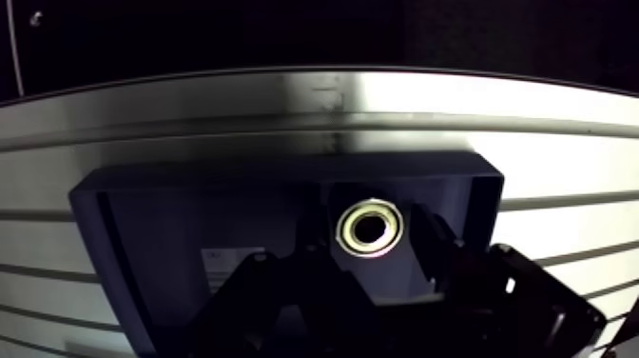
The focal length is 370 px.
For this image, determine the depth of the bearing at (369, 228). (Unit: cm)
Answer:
Roughly 18.0 centimetres.
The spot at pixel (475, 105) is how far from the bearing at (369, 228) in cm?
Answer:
8.4 centimetres or so.
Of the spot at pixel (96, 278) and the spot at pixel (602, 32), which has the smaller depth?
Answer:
The spot at pixel (602, 32) is closer.
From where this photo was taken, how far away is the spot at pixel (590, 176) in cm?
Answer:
It's about 18.7 centimetres away.
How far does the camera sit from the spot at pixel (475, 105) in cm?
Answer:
Depth: 16.8 centimetres.
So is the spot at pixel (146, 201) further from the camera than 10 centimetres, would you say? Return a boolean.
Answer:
true
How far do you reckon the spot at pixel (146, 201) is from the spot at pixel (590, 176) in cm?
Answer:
Straight line: 27.3 centimetres.
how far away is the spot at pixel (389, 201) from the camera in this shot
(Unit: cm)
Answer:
It's 18.3 centimetres away.
